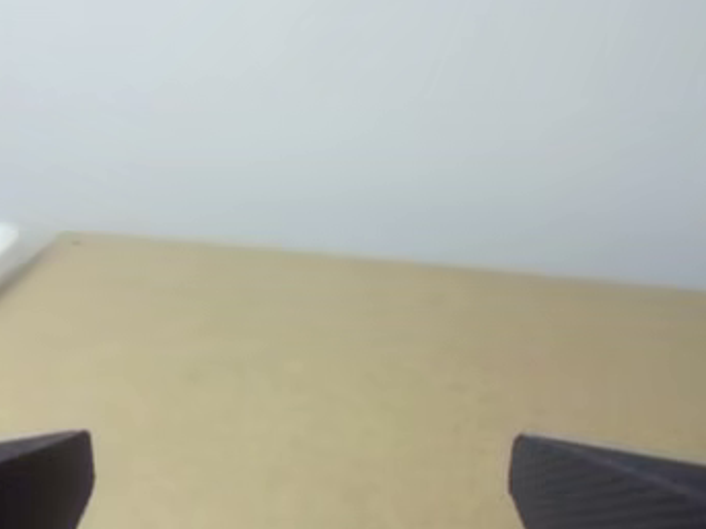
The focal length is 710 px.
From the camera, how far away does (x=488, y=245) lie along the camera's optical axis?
2.189ft

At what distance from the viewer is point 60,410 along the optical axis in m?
0.308

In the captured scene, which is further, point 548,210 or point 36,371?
point 548,210

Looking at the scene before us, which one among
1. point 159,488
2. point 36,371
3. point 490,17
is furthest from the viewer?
point 490,17

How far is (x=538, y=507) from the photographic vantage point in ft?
0.321

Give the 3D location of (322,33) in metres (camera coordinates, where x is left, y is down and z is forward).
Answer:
(0.025, -0.204, 0.606)

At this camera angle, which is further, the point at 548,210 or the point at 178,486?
the point at 548,210

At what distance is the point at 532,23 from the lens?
0.588 m

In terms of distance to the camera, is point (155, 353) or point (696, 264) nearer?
point (155, 353)

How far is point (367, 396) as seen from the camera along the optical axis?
1.150ft

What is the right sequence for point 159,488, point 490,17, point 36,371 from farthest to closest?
point 490,17, point 36,371, point 159,488

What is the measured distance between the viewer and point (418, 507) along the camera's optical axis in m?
0.276

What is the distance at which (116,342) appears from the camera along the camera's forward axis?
1.220ft

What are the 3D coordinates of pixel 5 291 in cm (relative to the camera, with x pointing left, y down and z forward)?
(22.0, 1.7, 41.2)

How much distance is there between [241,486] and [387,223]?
41.7 cm

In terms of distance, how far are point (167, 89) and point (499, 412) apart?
0.445 metres

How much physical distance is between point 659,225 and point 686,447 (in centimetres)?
36.9

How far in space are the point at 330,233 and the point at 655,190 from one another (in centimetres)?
31.7

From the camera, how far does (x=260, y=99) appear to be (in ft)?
2.075

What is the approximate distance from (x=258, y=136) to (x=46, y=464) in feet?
1.909

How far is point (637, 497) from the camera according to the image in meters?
0.074

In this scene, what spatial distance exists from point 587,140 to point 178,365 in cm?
43.7

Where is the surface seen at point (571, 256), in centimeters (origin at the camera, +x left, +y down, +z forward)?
(-21.1, -0.8, 66.4)
